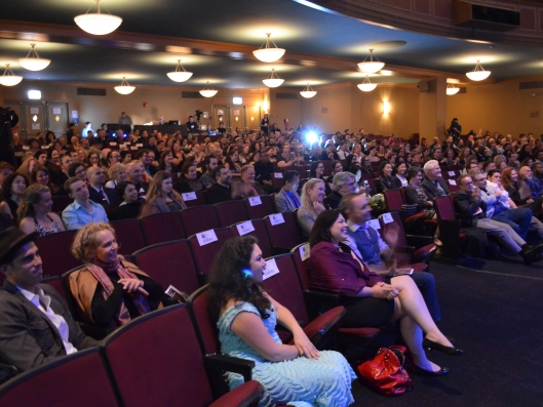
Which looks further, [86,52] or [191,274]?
[86,52]

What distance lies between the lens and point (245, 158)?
8977 mm

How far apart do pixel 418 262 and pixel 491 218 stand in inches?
85.9

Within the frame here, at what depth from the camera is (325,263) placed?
2.67m

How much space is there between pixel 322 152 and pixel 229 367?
8.77 m

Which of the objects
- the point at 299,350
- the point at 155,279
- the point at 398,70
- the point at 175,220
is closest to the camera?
the point at 299,350

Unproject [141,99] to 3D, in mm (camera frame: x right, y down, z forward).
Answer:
(-4803, -3821, 17336)

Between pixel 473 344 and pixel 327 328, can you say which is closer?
pixel 327 328

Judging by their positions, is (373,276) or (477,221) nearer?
(373,276)

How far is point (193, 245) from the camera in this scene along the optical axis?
3023 mm

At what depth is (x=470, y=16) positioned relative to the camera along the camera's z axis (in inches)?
333

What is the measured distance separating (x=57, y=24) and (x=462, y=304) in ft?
22.4

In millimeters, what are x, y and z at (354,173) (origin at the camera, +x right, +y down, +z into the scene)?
(1056, -378, 5935)

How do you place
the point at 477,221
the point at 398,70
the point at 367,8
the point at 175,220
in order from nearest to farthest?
the point at 175,220, the point at 477,221, the point at 367,8, the point at 398,70

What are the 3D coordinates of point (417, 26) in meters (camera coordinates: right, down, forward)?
(2.59, -3.15, 8.28)

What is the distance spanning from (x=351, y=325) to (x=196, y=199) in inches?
114

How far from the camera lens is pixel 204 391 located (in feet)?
5.88

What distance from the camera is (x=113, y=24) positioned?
17.4 ft

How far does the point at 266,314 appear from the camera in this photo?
6.63 feet

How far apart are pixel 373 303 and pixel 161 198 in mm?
2333

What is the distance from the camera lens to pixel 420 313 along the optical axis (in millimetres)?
2621

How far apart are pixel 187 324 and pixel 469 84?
18169 millimetres

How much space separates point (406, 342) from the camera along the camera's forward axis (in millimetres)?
2638
